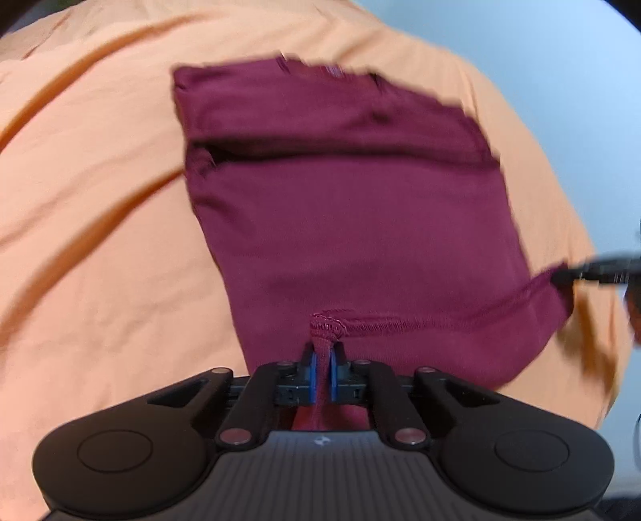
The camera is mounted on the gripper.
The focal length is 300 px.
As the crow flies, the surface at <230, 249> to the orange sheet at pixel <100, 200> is 11.1 centimeters.
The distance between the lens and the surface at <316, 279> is 21.1 centimeters.
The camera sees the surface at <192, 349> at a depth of 16.8 centimeters.
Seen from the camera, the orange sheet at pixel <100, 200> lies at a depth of 17.3 centimeters.
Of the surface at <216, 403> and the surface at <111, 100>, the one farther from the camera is the surface at <111, 100>.
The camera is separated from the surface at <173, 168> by 21.5 centimeters.
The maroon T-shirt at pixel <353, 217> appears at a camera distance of 23.8 centimeters.
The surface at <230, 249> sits 20.3 centimeters from the camera.
